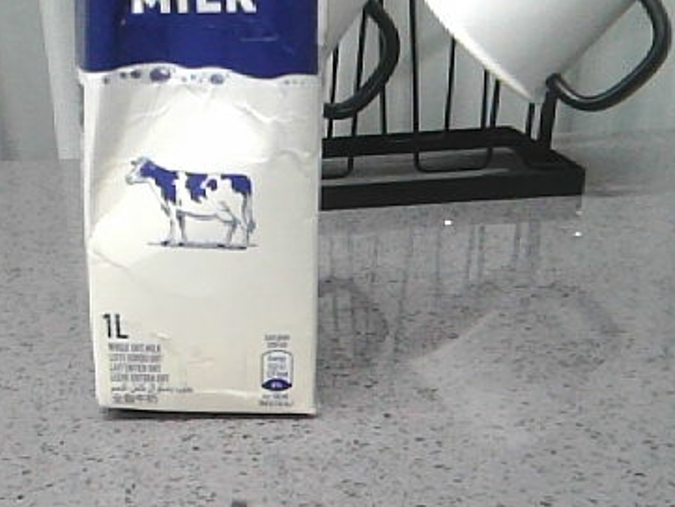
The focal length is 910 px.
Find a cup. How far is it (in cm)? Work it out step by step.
Position in the image: (526, 30)
Edges: (466, 46), (668, 46)
Apparent size = 668 − 466 = 202 px
Real size ≈ 10.0 cm
Distance = focal length × real size / apparent size = 910 × 10.0 / 202 = 45.0 cm
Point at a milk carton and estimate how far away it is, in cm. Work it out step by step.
Position in the image: (199, 72)
Edges: (85, 198), (316, 198)
Apparent size = 316 − 85 = 231 px
Real size ≈ 7.1 cm
Distance = focal length × real size / apparent size = 910 × 7.1 / 231 = 28.0 cm
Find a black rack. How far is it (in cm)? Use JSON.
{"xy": [410, 161], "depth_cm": 62.8}
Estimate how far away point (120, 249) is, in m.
0.286
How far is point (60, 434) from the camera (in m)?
0.309
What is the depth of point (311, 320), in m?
0.295
